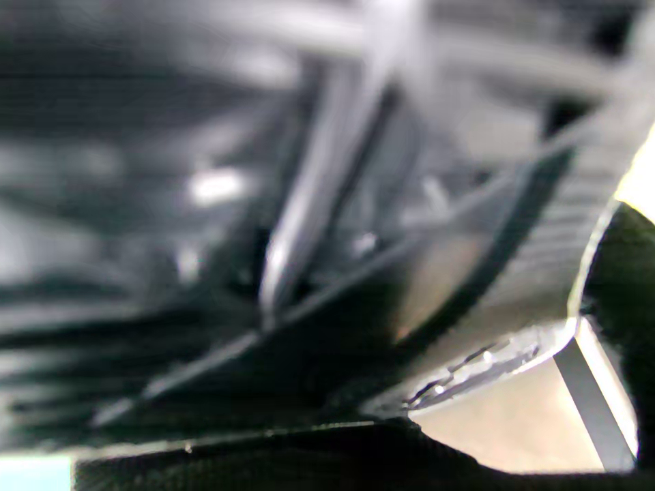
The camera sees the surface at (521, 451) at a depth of 35.0 cm.
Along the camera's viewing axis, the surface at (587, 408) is 20.7 cm out.
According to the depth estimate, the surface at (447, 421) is 36.9 cm from the camera.
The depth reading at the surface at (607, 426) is 19.9 cm.
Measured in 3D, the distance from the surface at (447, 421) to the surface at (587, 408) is 18.3 cm.
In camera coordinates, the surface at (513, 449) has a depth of 35.2 cm.
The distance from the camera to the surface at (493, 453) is 35.4 cm.
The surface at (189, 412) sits 5.6 cm from the camera.
